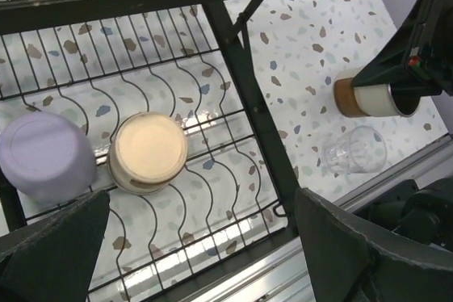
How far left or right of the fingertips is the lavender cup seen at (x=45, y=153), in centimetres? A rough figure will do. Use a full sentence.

To be in line with the lavender cup seen at (x=45, y=153), the fingertips should slide 12 centimetres to the left.

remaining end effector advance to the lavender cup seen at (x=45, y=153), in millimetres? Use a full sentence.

The approach depth from the fingertips to the lavender cup seen at (x=45, y=153) is about 67 millimetres.

